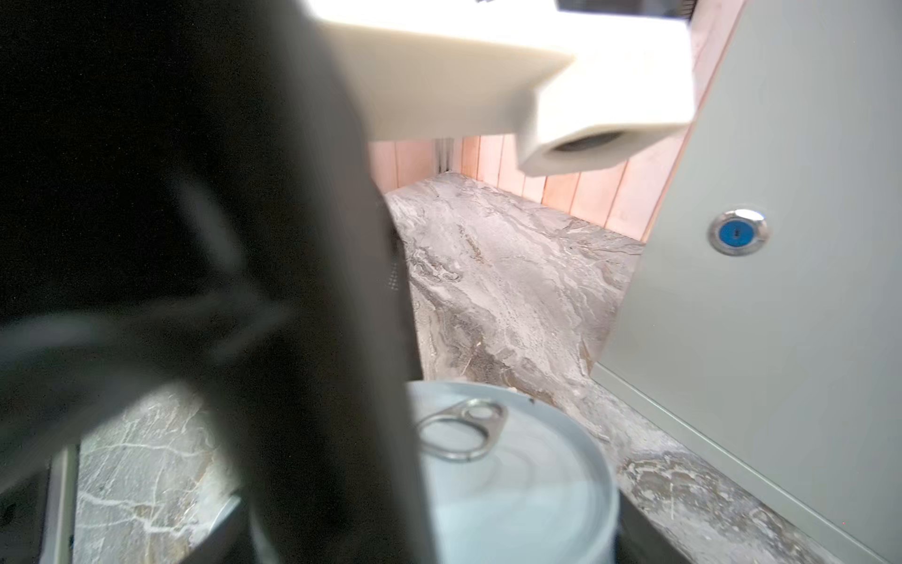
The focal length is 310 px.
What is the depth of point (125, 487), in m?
0.249
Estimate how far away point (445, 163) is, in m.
0.831
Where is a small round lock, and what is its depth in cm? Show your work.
Location: (737, 233)
Endpoints: (730, 210), (745, 254)
Apparent size = √((745 - 730)² + (254 - 210)²) = 46 px
True size ≈ 2.6 cm
Depth = focal length × true size / apparent size = 310 × 2.6 / 46 = 17.5 cm
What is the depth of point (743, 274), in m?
0.194
